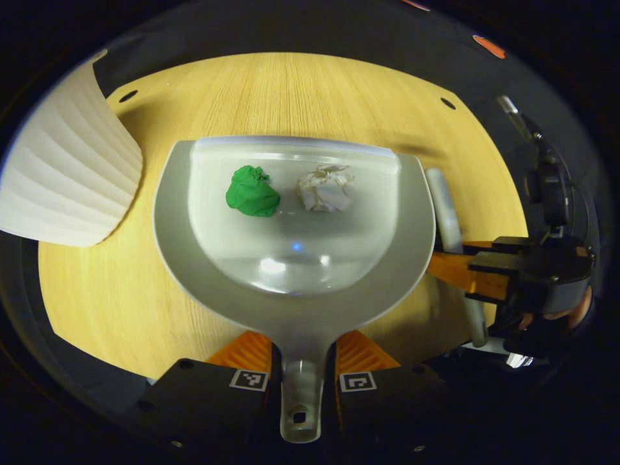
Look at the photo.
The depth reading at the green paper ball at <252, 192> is 15.6 cm.
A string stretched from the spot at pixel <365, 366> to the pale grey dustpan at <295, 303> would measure 7.8 cm.
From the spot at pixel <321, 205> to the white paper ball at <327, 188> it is 1.8 cm.
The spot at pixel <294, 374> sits 8.9 cm from the camera.
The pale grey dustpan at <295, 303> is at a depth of 14.5 cm.
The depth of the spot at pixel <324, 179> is 16.8 cm.
